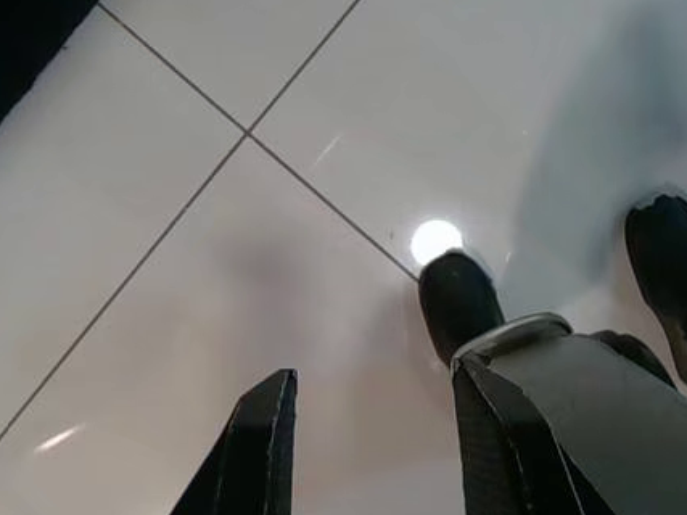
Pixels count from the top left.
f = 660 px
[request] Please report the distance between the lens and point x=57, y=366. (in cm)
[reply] 65.8 centimetres.
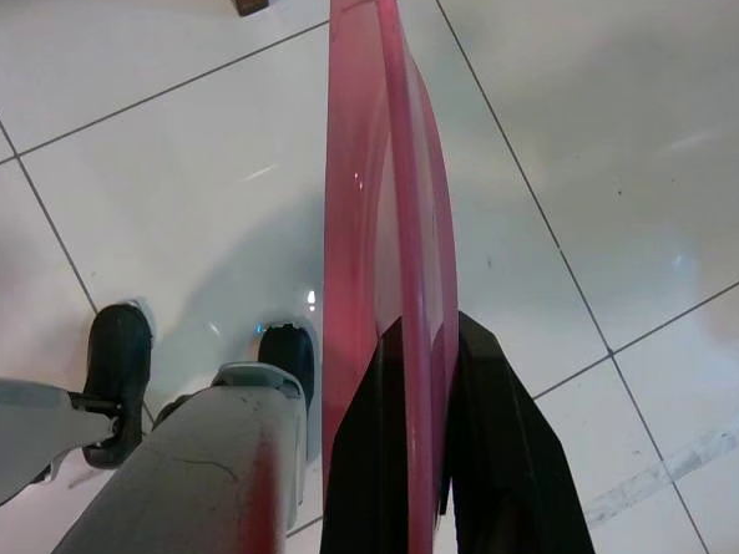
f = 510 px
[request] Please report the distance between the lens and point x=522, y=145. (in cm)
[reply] 66.0 centimetres.
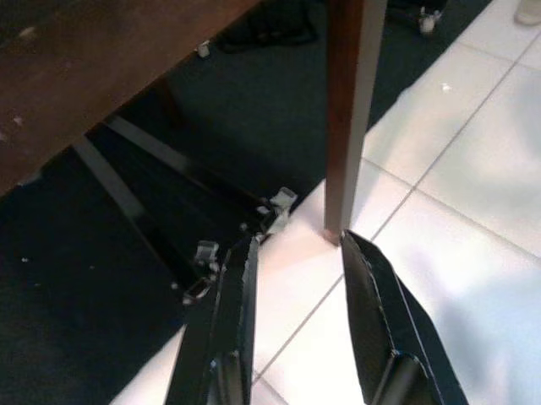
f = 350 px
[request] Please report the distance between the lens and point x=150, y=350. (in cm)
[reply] 71.1 centimetres.
